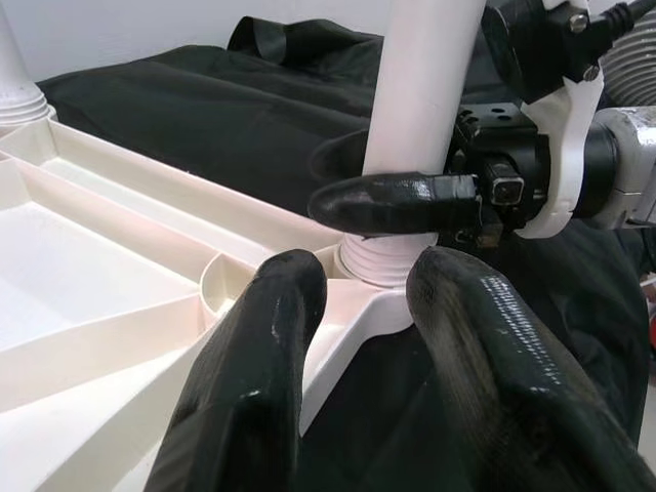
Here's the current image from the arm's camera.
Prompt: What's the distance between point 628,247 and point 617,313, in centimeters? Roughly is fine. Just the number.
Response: 9

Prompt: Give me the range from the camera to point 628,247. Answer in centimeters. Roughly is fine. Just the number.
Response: 34

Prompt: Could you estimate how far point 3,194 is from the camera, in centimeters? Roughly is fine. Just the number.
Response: 27

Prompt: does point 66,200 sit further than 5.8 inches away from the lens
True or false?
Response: true

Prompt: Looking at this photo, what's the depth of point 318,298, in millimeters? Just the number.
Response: 91

